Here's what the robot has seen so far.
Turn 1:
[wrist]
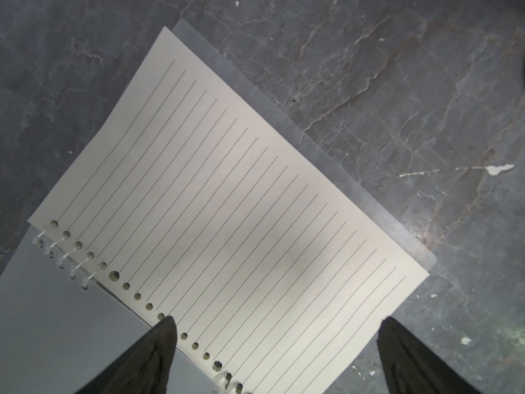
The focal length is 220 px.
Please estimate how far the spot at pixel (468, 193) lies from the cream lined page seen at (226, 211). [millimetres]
~150 millimeters

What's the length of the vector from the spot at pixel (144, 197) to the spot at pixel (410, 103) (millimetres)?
~175 millimeters

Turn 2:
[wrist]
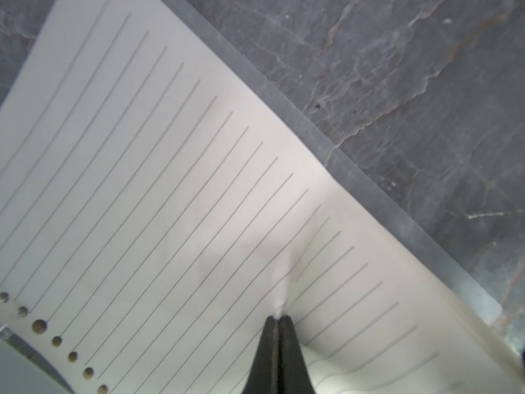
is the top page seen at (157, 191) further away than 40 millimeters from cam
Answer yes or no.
yes

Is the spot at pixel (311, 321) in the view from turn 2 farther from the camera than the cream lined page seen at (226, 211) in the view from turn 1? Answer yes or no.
no

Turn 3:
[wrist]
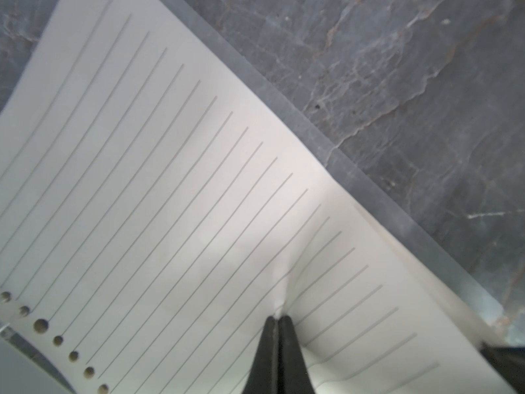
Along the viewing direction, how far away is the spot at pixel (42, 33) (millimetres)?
~103 millimeters

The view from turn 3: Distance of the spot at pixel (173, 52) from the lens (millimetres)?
~96 millimeters

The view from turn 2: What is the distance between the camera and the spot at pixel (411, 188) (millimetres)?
~89 millimeters

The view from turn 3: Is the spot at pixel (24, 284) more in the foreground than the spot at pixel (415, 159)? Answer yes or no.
no

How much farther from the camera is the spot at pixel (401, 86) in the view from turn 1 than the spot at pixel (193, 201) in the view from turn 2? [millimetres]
30 millimeters

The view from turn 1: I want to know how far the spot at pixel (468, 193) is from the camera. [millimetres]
~125 millimeters

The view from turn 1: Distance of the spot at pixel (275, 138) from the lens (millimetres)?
~136 millimeters

